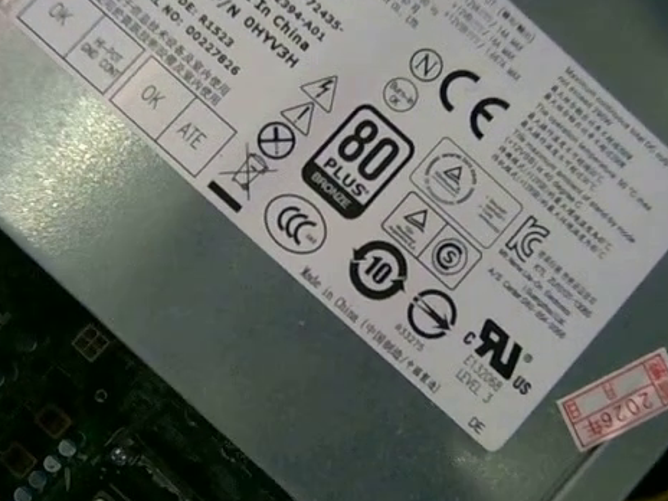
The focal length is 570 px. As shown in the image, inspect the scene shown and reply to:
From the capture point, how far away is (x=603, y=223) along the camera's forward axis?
7.1 centimetres

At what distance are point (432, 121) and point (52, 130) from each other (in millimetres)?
45

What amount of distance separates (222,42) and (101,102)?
0.016 meters

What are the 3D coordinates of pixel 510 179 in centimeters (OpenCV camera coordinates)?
(2.1, -0.9, 7.0)

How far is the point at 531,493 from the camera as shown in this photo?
70 mm

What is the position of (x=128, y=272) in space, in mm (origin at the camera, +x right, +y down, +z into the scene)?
(-24, 3, 65)

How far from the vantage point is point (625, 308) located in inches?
2.82

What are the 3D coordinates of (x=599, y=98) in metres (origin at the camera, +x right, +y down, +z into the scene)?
(0.033, -0.019, 0.072)

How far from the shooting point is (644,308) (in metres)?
0.072

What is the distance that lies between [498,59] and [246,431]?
5.4 cm

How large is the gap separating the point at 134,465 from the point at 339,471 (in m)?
0.159

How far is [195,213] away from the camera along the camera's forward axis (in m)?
0.066

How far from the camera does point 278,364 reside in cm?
6.7

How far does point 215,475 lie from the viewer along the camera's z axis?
204 mm

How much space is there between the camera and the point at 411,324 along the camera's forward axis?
0.225 ft

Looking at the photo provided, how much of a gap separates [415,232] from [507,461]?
30mm

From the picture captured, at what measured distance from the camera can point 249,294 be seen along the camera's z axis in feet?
0.219
